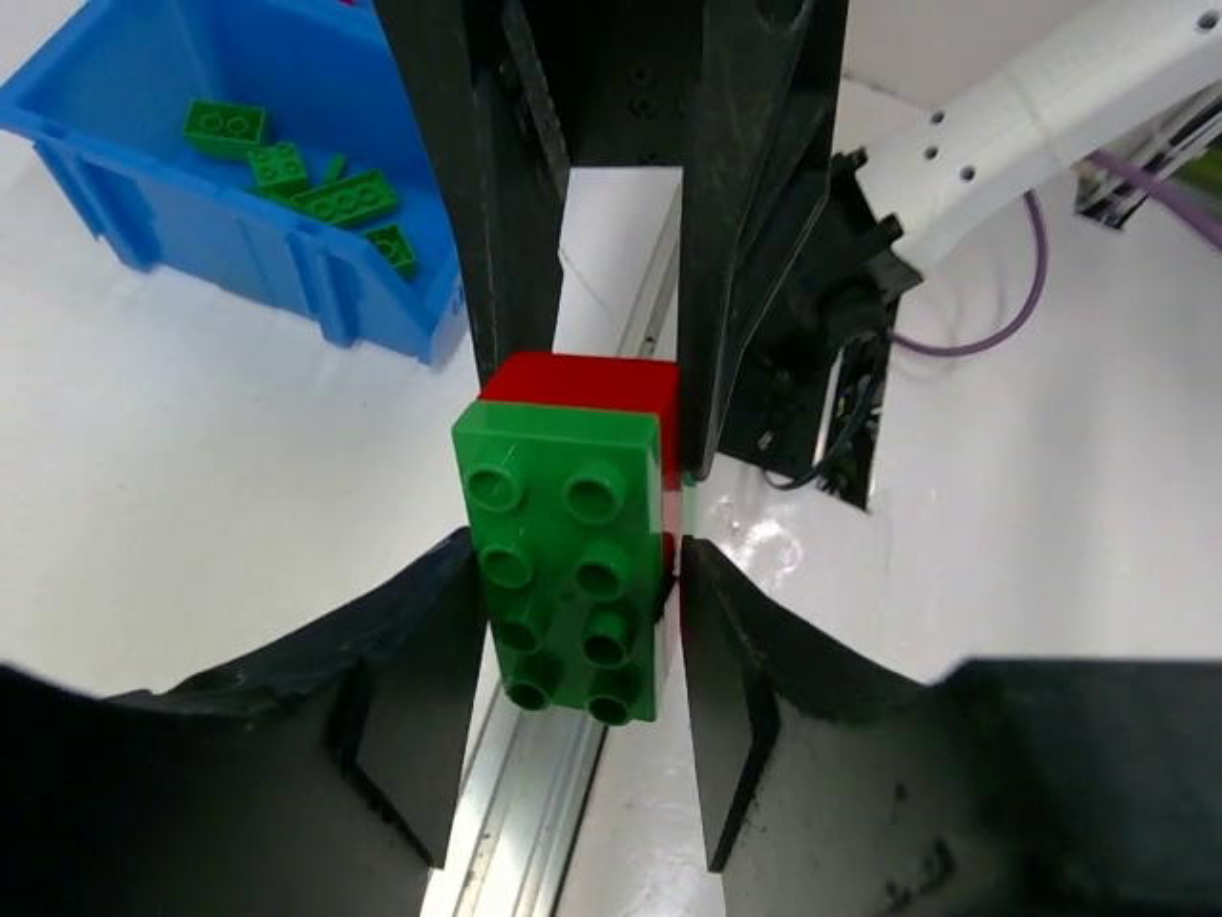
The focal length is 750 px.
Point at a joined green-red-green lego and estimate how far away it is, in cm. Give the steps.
Position in the image: (562, 482)
Edges: (480, 562), (661, 562)
Size in pixels = 661 - 480 = 181 px
Actual size ~ 3.1 cm
Distance = focal length * actual size / size in pixels = 750 * 3.1 / 181 = 12.8 cm
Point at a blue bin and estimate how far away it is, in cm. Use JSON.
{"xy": [100, 100], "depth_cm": 42.2}
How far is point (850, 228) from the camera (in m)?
0.399
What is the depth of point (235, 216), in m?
0.387
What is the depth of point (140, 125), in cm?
45.8
